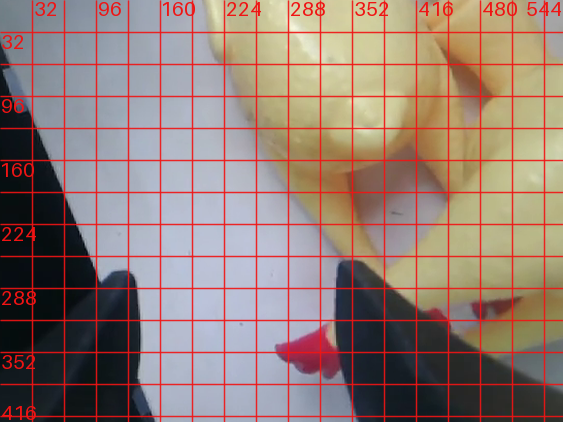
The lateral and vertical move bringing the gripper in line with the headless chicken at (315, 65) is 3 centimetres right and 5 centimetres up.
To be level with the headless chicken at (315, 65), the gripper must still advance 8 centimetres.
